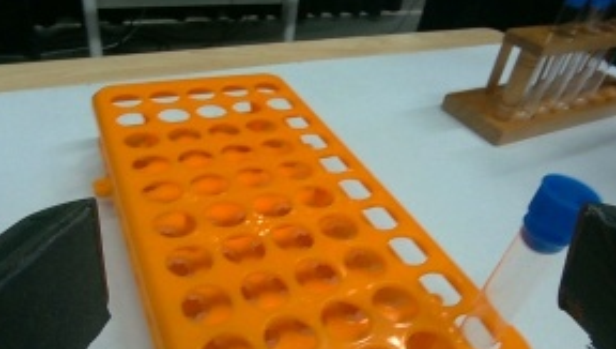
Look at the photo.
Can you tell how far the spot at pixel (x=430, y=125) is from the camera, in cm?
Close to 40.5 centimetres.
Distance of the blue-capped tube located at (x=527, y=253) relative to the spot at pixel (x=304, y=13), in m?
It comes to 2.529 metres.
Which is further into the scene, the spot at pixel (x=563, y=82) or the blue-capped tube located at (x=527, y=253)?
I think the spot at pixel (x=563, y=82).
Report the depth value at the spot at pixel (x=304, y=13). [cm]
Estimated at 251.5 centimetres.
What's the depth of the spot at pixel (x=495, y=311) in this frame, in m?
About 0.160 metres.
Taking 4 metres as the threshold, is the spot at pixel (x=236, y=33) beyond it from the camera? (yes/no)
No.
